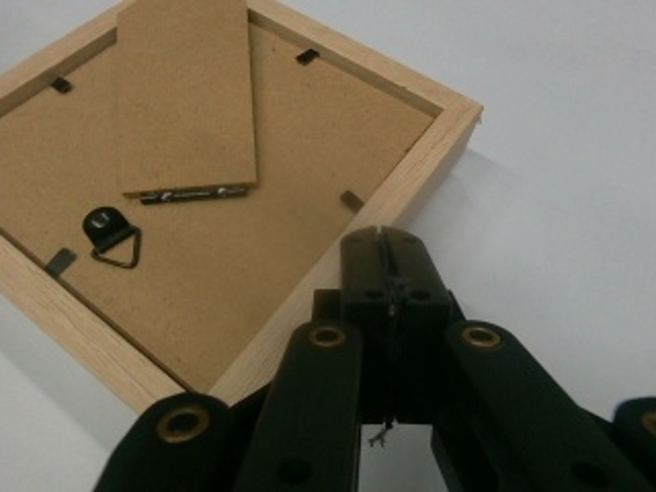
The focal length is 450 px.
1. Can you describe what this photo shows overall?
A picture frame lies face down on a plain pale surface, showing its brown back panel and light wooden edges. A hinged stand and a metal hanger are attached to the back. The robot's black gripper reaches in from the bottom of the view, near one corner of the frame.
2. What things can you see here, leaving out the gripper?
There is a wooden picture frame with a brown back panel, a hinged stand, a hanger with a metal loop and small dark retaining tabs.
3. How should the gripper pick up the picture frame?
Grip it by one of its solid wooden edges rather than by the stand or the hanger.
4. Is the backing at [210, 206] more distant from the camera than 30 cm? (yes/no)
No.
